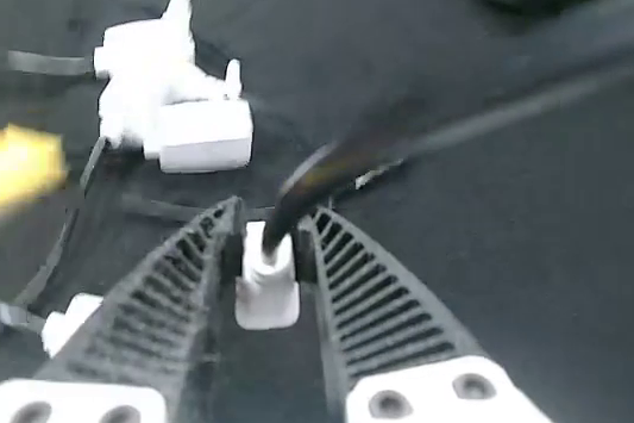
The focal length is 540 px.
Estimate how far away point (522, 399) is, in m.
0.075
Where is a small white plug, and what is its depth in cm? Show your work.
Pixel: (267, 285)
Edge pixels: (240, 275), (295, 275)
Size in the image = 295 - 240 = 55 px
Physical size ≈ 1.2 cm
Distance = focal length * physical size / size in the image = 540 * 1.2 / 55 = 11.8 cm
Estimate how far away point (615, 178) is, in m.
0.337
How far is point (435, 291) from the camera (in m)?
0.272
